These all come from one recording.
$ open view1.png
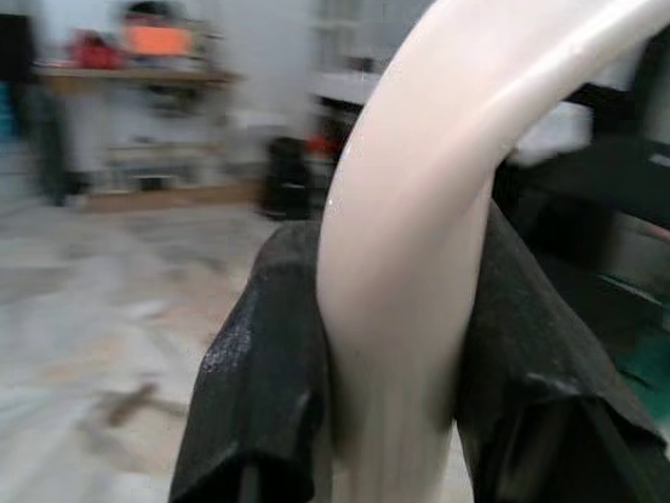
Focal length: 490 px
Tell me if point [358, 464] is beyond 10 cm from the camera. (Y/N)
N

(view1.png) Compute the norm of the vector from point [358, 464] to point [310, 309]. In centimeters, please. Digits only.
2.8

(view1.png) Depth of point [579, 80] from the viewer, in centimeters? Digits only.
6.8

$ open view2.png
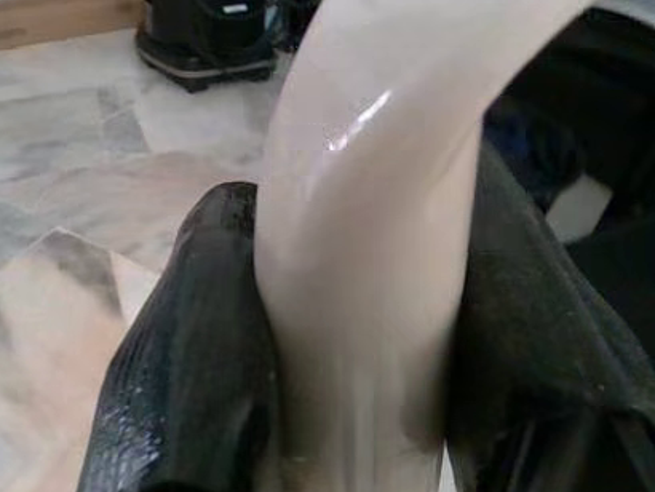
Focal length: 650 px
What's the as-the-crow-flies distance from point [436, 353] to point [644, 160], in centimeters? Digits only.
95.9

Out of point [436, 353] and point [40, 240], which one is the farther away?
point [40, 240]

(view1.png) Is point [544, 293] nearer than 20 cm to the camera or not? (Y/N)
Y

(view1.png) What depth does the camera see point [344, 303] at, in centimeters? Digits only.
6.1

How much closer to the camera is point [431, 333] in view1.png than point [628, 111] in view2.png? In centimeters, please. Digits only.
84.1

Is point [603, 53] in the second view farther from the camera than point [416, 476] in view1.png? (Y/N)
Y

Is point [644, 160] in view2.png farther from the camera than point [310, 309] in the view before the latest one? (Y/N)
Y

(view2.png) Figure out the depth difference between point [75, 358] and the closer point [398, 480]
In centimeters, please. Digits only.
79.4

